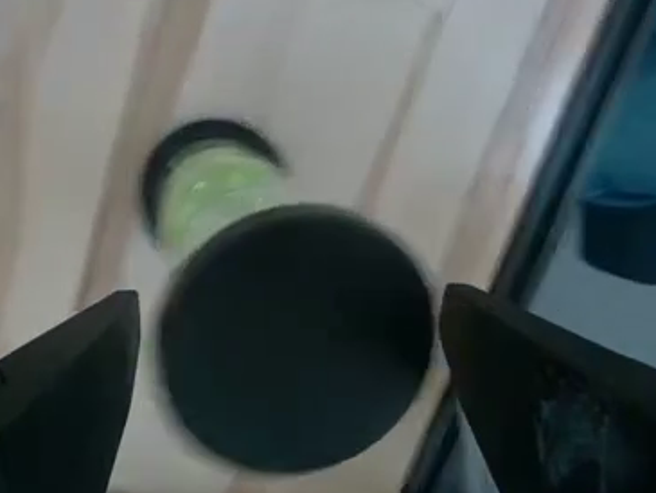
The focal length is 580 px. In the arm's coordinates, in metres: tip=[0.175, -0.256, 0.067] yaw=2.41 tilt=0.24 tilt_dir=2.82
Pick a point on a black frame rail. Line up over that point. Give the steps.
Black frame rail: pixel (565, 168)
Going straight down, the gripper lands at: (298, 310)
Offset right in the picture ≈ 0.123 m
Offset up in the picture ≈ 0.008 m
Picture right, in the arm's axes = (cos(yaw), sin(yaw)) = (cos(2.41), sin(2.41)) = (-0.744, 0.668)
Picture up, in the arm's axes = (-sin(yaw), cos(yaw)) = (-0.668, -0.744)
Move = offset right * picture right + offset up * picture up = 0.123 * (-0.744, 0.668) + 0.008 * (-0.668, -0.744) = (-0.097, 0.076) m
New position = tip + move = (0.175, -0.256) + (-0.097, 0.076) = (0.078, -0.180) m
Length of the move = sqrt((-0.097)^2 + 0.076^2) = 0.123 m
Lined up before the move (within 0.02 m)? 0.123 >= 0.02, so no
